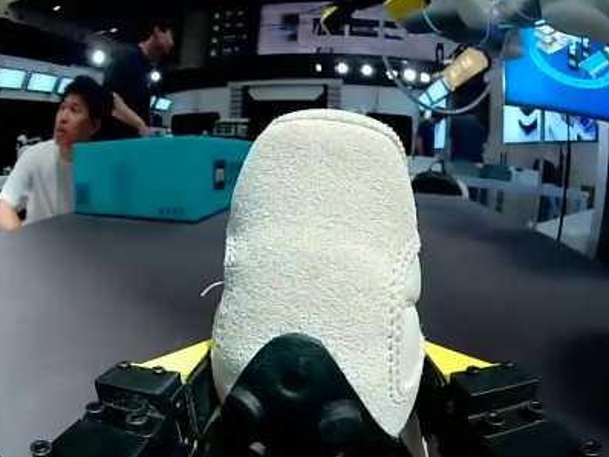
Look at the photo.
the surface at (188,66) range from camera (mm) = 5266
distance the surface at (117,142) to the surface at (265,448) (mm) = 575
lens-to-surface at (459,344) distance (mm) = 187
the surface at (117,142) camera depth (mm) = 492
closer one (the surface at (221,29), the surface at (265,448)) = surface at (265,448)
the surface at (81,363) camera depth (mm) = 144
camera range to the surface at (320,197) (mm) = 87
